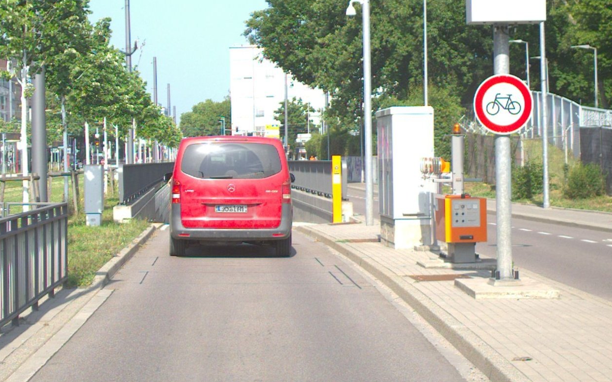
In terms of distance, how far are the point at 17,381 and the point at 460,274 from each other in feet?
30.9

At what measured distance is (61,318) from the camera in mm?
15255

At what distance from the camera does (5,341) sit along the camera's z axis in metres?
13.0

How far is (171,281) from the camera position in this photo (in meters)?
20.1

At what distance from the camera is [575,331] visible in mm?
13503

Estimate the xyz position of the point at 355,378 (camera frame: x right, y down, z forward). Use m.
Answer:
(0.34, 1.29, 11.70)

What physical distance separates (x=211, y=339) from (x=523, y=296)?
12.0 feet

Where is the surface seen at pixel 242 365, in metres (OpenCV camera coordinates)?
(-0.46, 1.24, 12.06)

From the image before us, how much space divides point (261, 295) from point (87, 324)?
354 centimetres

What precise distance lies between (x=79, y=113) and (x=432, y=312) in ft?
87.1

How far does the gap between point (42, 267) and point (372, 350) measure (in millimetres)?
3761

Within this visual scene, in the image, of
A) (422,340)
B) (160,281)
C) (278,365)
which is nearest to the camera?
(278,365)

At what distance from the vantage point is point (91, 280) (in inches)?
748

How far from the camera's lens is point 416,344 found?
44.8 feet

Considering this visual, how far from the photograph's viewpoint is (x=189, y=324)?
15.1 meters

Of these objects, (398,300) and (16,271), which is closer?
(16,271)

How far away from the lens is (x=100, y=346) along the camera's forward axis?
1326 centimetres

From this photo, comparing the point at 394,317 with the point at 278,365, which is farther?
the point at 394,317

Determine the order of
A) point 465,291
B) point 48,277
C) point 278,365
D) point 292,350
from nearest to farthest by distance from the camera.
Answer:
point 278,365 < point 292,350 < point 48,277 < point 465,291

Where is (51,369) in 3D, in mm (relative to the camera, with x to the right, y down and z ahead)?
(-1806, 1258, 11879)

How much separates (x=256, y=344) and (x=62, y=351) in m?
1.64

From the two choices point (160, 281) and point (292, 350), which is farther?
point (160, 281)

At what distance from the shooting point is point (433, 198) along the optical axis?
2549cm
